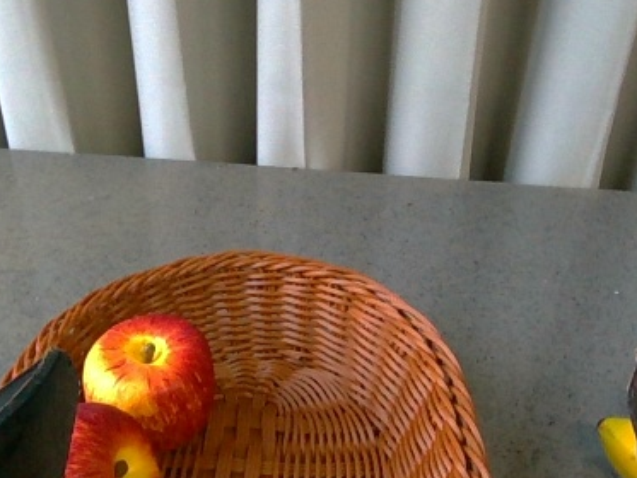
[request] Find the depth of the spot at (328, 461).
a: 36.7 centimeters
b: 79.7 centimeters
c: 24.8 centimeters
d: 54.1 centimeters
[reply] a: 36.7 centimeters
[request] So which is further, the spot at (405, 262) or the spot at (105, 142)?
a: the spot at (405, 262)
b: the spot at (105, 142)
[reply] b: the spot at (105, 142)
[request] I want to know how far the spot at (542, 260) is from the camera.
a: 16.3 centimeters
b: 58.2 centimeters
c: 30.8 centimeters
d: 109.9 centimeters
[reply] b: 58.2 centimeters
[request] In this image, is the spot at (463, 244) over 100 centimeters away from the camera?
a: Yes
b: No
[reply] b: No
[request] I want to know how far the spot at (521, 210) is from the camera.
a: 65.3 centimeters
b: 7.0 centimeters
c: 31.1 centimeters
d: 14.8 centimeters
[reply] a: 65.3 centimeters
